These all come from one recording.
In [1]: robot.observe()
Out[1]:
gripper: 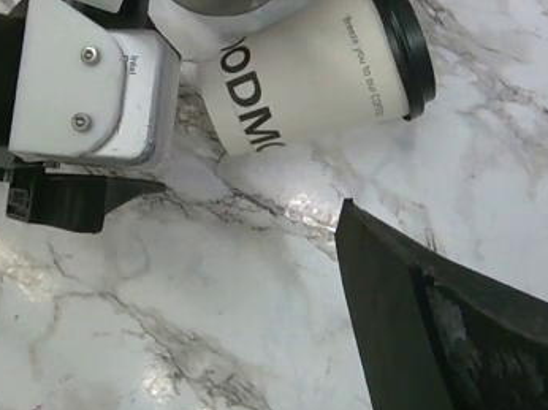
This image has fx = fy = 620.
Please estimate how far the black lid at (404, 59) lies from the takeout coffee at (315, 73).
0.046 meters.
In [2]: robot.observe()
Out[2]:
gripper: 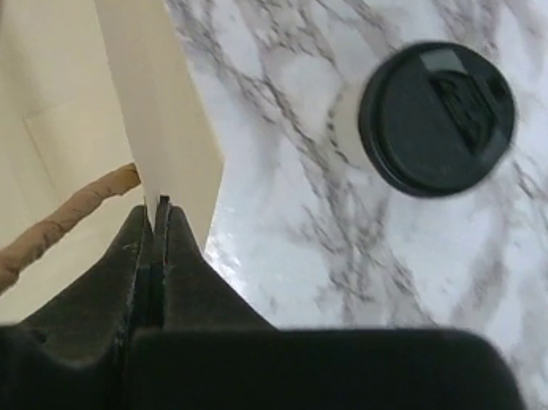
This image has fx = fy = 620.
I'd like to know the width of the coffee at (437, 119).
0.087 meters.
